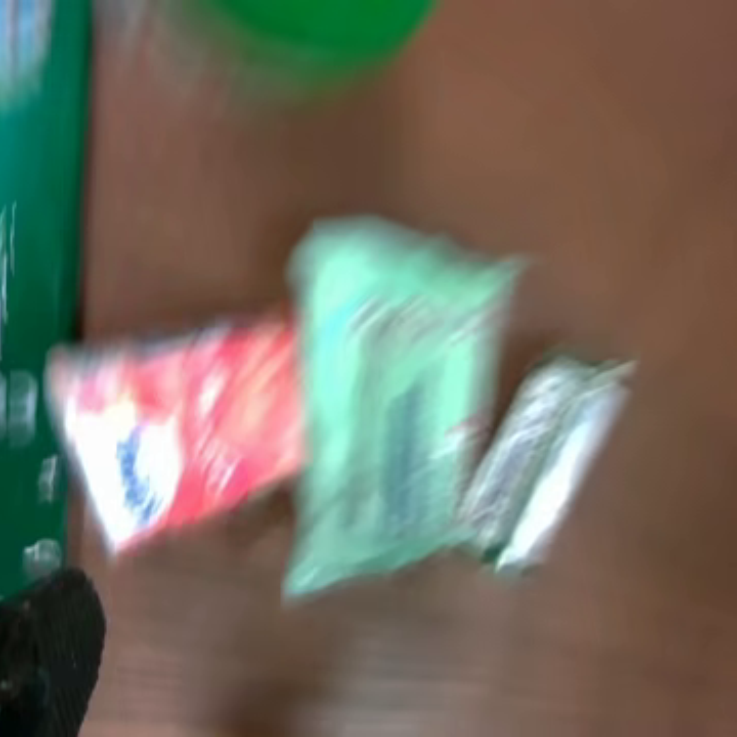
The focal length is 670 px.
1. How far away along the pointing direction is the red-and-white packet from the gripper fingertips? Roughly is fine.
10 cm
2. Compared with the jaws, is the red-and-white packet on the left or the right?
Left
